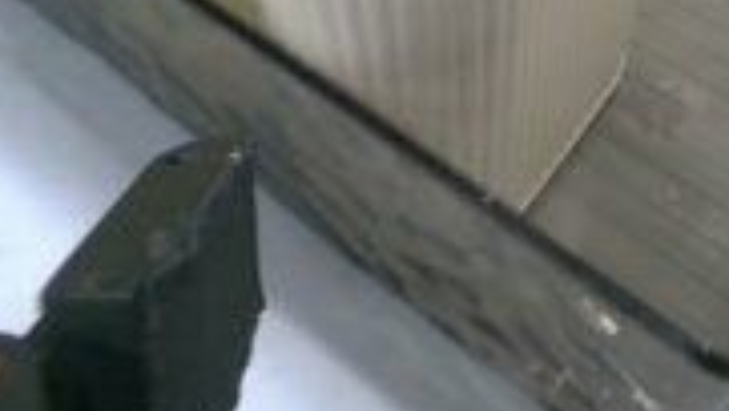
So is the surface at (340,179) further from the camera than 30 centimetres, would you say?
no
Distance to the surface at (533,175) exceeds distance to the surface at (396,30) by how much? Round it.
7 centimetres
Looking at this photo, would you say the surface at (98,74) is nearer to the camera than the surface at (541,344)?
no
Depth reading at the surface at (658,223)? Round it.
21 centimetres
depth from camera for the surface at (62,215)
Round it.
23 centimetres
Length of the straight line joining the surface at (340,179) and the surface at (533,175)? Round it.
5 centimetres
How far is the surface at (541,344) away from the surface at (98,74)? Round it.
16 centimetres
